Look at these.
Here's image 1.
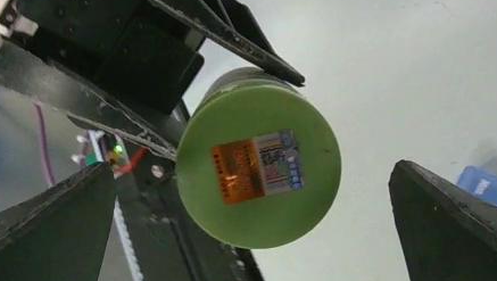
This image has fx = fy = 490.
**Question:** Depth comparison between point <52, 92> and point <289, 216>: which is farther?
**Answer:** Farther: point <52, 92>

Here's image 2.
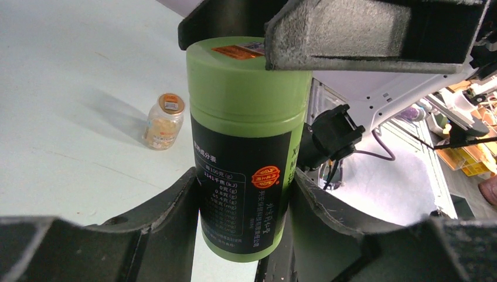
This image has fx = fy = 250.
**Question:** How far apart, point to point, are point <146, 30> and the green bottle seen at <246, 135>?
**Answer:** approx 21.7 inches

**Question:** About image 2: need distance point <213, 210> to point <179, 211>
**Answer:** 1.0 inches or so.

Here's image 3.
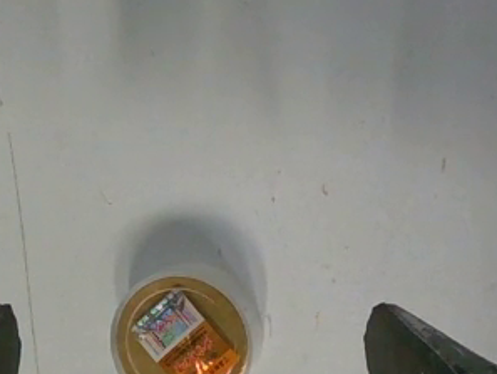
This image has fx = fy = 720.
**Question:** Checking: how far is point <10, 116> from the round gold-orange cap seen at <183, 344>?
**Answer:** Estimated: 3.4 inches.

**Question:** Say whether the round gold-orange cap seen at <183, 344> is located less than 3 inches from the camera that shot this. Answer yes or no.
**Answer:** no

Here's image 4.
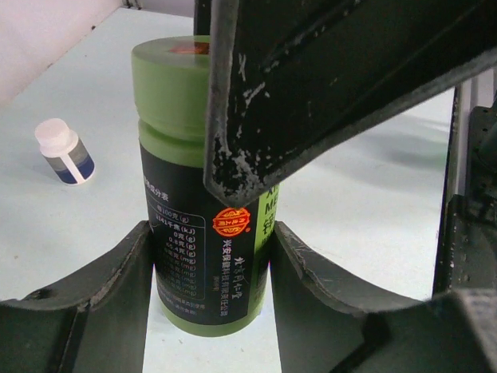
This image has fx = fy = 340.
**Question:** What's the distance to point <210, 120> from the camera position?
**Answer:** Its depth is about 3.0 inches.

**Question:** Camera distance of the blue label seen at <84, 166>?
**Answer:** Estimated at 17.7 inches.

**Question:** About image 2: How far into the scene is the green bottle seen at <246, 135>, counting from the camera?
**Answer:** It's 3.6 inches away.

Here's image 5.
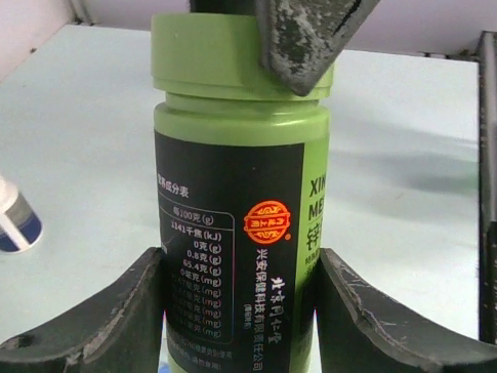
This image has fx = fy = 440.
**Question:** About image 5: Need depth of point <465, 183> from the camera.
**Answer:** Close to 19.1 inches.

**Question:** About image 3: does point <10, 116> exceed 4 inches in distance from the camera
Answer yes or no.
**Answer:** yes

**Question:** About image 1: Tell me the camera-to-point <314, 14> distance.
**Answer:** It's 22.7 inches away.

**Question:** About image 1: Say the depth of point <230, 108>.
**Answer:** Roughly 5.4 inches.

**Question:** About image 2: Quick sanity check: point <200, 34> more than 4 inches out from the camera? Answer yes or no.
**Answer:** yes

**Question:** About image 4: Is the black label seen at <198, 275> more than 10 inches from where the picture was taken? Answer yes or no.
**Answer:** no

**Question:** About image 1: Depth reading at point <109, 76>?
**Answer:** I'd estimate 10.0 inches.

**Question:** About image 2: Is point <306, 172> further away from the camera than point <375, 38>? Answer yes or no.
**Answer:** yes

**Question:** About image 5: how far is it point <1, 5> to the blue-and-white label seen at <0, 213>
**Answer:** Best guess: 18.4 inches.

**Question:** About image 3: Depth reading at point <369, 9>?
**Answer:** Somewhere near 7.6 inches.

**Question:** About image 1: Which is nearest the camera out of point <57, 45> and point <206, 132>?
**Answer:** That's point <206, 132>.

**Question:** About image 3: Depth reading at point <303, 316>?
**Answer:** Somewhere near 7.7 inches.

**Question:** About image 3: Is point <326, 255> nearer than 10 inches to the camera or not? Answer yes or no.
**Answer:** yes

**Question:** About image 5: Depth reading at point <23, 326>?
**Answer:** Depth: 16.0 inches.

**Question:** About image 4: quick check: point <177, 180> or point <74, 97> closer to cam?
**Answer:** Point <177, 180>, by the look of it.

